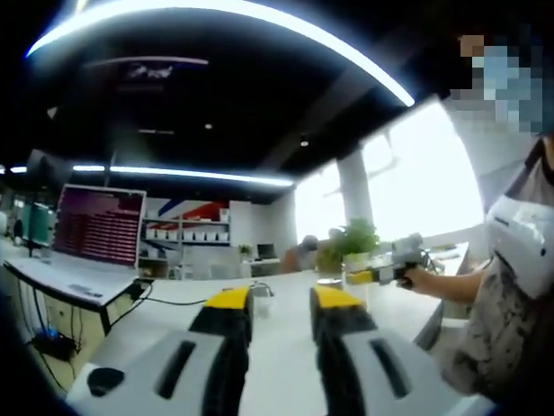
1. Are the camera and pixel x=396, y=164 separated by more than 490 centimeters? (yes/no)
no
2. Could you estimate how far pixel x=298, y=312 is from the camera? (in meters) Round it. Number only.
0.50
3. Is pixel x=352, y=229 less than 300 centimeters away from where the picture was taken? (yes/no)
yes
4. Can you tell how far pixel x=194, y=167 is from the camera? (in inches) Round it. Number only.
156
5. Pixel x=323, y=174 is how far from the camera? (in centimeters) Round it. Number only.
401
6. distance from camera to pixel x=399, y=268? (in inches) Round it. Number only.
13
